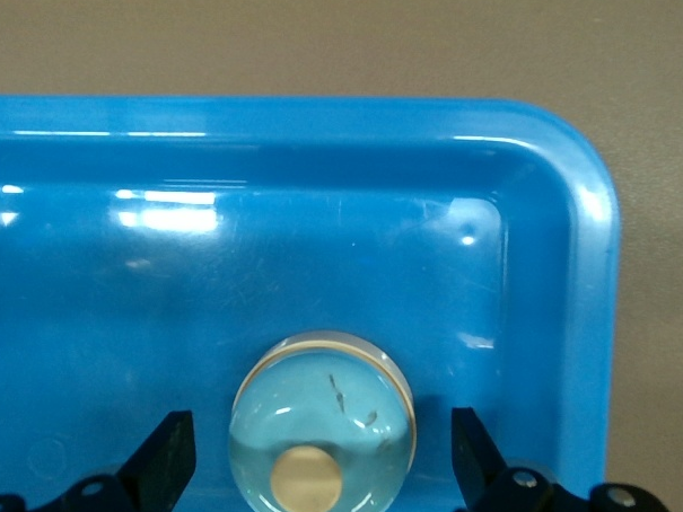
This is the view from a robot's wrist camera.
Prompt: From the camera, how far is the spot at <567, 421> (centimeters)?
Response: 12.6

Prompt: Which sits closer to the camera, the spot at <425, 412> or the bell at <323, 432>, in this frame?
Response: bell at <323, 432>

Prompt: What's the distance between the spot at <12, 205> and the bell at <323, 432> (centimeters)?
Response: 14.7

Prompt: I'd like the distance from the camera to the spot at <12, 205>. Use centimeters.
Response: 17.0

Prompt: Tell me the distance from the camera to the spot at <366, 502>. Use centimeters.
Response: 12.7

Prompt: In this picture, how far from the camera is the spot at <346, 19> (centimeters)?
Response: 15.7

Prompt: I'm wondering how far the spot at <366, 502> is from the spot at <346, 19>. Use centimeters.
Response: 16.1

